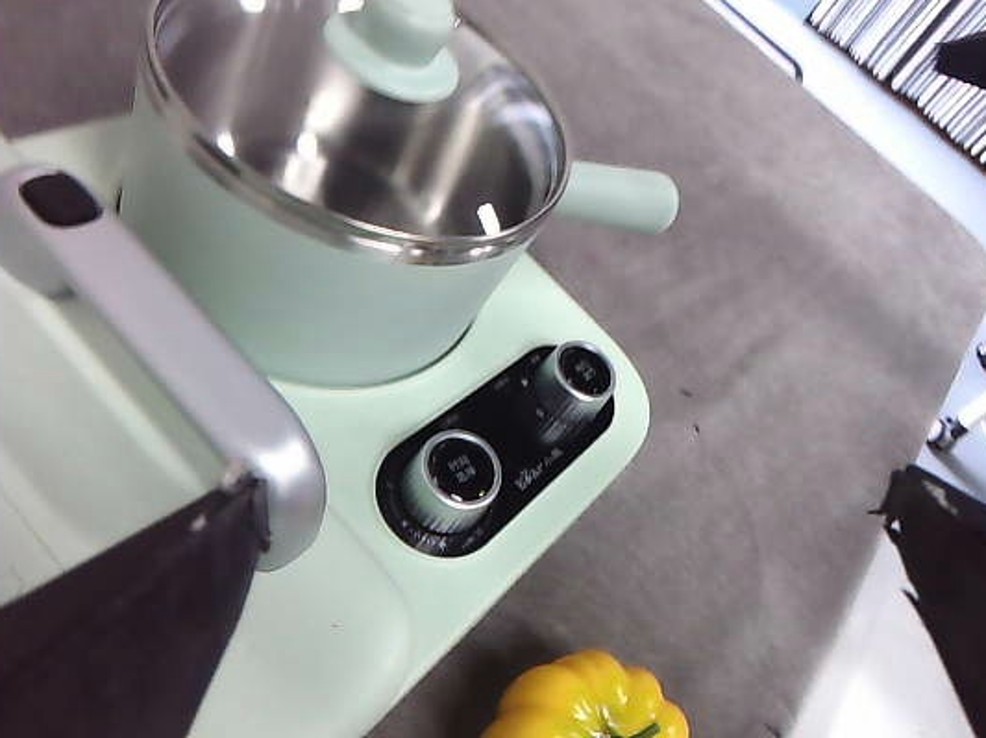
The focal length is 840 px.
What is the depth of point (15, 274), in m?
0.260
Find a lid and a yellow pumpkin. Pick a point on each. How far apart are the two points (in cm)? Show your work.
Lid: pixel (330, 86), depth ~ 30.0 cm
Yellow pumpkin: pixel (579, 696), depth ~ 31.2 cm
Difference across the image ~ 24.0 cm
Depth difference = 31.2 - 30.0 = 1.2 cm
Straight-line distance = sqrt(difference across the image**2 + depth difference**2) = sqrt(24.0**2 + 1.2**2) = 24.0 cm
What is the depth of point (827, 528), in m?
0.492
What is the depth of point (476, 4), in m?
0.682
